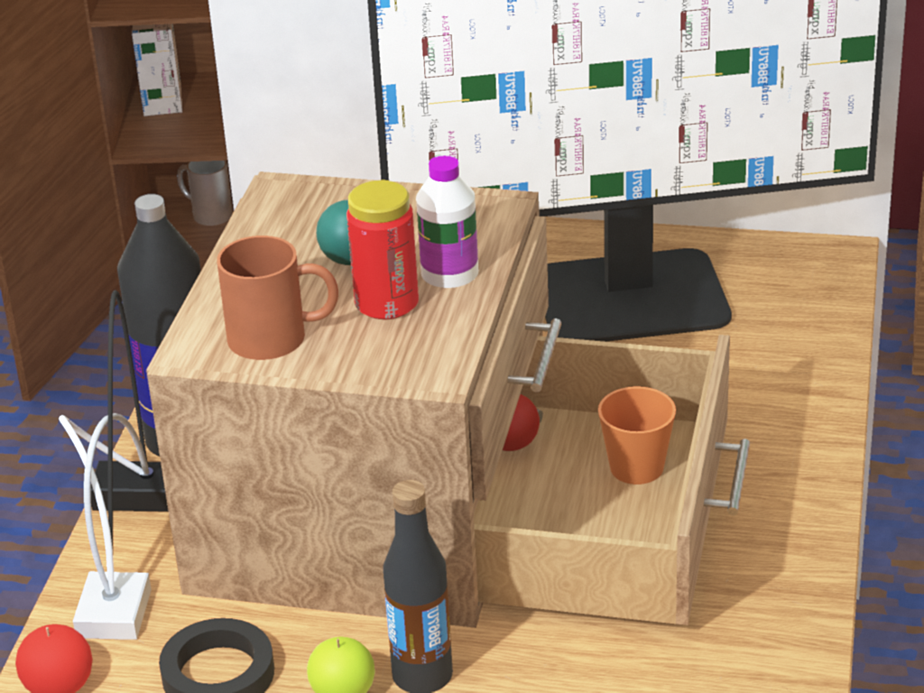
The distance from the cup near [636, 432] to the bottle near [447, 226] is thirty-two centimetres.
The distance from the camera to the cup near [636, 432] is two hundred thirty-three centimetres.
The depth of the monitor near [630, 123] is two hundred fifty-five centimetres.
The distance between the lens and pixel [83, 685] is two hundred seventeen centimetres.
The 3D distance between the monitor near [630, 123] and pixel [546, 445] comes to thirty-nine centimetres.
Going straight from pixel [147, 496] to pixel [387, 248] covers forty-five centimetres.
